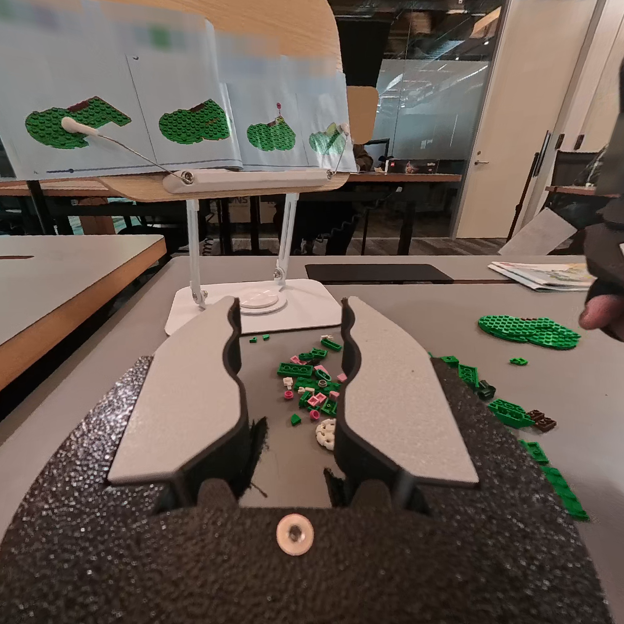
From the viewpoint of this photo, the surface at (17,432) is 208 mm away.
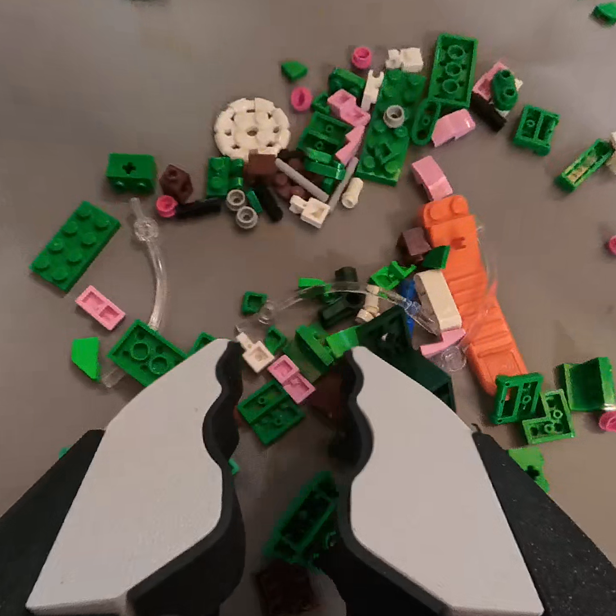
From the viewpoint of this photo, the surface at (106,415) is 145 mm away.
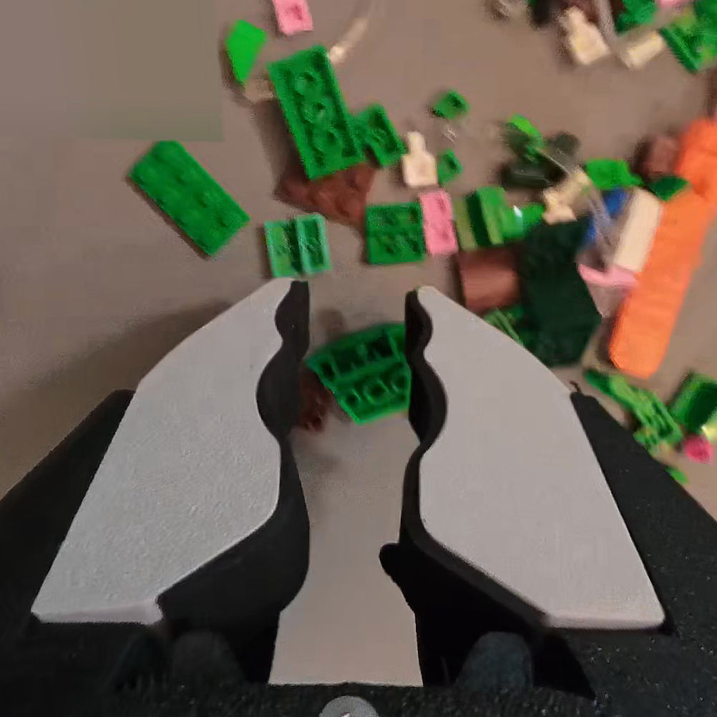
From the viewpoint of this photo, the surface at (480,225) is 162 mm away.
